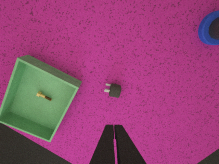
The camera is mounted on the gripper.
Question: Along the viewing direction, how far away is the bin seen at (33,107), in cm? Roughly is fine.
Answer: 46 cm

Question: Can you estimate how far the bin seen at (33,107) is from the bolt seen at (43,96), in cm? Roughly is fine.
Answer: 7 cm

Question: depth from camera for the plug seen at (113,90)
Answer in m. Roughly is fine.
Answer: 0.40 m

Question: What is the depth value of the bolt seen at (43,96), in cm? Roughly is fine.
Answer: 43 cm

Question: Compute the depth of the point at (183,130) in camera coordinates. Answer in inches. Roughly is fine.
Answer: 20 in

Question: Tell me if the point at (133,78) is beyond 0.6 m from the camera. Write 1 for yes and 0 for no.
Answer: 0

